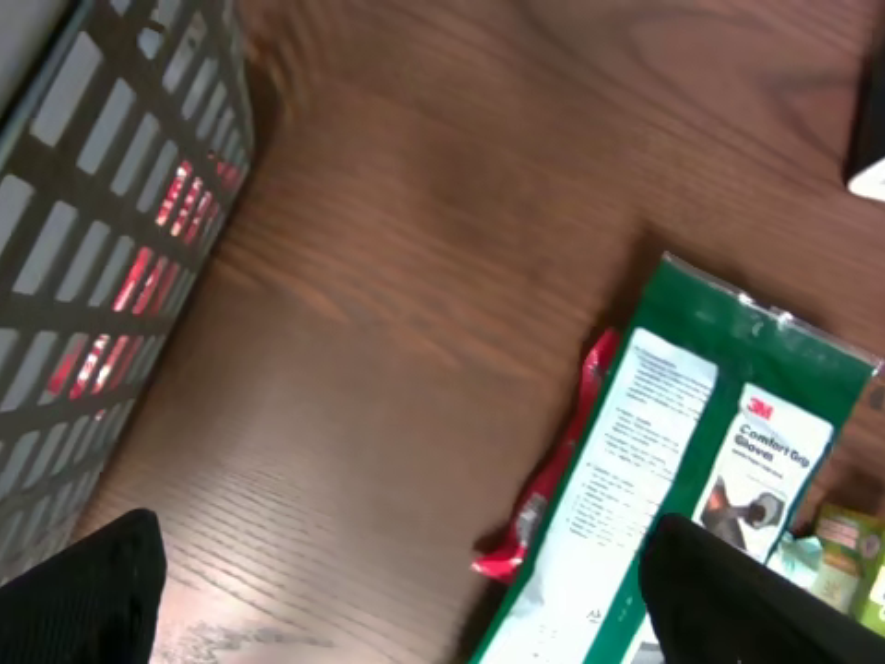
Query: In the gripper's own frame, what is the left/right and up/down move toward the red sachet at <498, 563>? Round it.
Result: 6 cm right, 21 cm down
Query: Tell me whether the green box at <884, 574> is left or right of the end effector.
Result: right
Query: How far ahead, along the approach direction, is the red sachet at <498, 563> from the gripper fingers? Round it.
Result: 19 cm
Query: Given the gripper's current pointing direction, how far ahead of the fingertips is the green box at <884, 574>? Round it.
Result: 16 cm
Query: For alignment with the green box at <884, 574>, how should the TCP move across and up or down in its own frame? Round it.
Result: 26 cm right, 19 cm down
